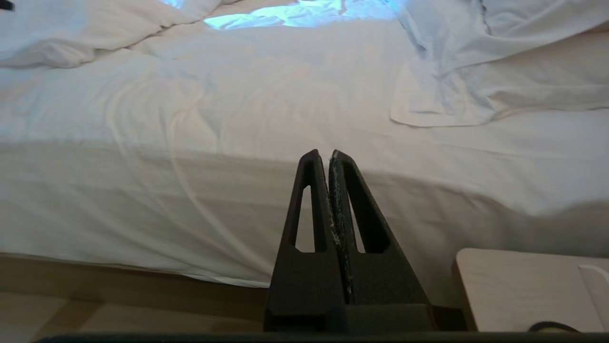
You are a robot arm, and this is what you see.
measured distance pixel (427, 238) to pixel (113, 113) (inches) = 18
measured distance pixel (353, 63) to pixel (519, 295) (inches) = 17
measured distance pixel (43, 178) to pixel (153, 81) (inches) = 8
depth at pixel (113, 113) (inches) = 17
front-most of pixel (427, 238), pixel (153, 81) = pixel (427, 238)
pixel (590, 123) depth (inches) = 15
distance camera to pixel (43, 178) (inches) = 17
